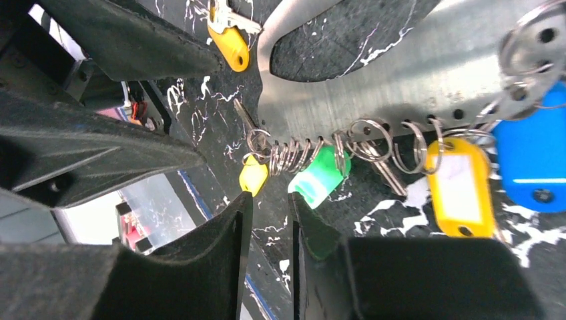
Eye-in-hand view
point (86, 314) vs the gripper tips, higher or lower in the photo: Lower.
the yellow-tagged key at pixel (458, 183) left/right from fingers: Right: 3.2 inches.
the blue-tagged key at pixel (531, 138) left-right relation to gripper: Right.
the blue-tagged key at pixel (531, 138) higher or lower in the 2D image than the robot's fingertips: Higher.
